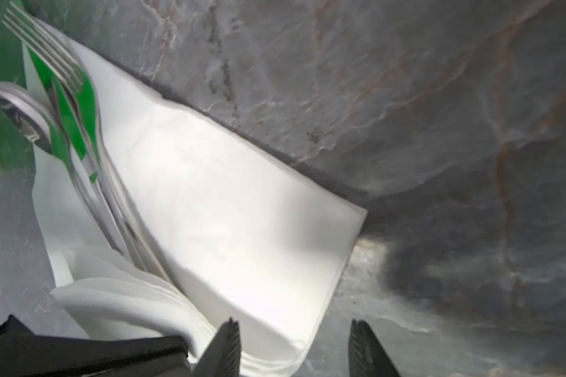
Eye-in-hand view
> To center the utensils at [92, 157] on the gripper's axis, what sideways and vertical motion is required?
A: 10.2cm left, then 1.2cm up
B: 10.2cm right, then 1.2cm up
A
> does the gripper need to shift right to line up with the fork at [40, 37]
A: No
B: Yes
A
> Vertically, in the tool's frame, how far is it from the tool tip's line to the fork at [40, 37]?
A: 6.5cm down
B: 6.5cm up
B
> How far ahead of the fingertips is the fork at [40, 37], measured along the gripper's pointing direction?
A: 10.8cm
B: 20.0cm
A
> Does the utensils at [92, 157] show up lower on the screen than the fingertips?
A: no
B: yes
A
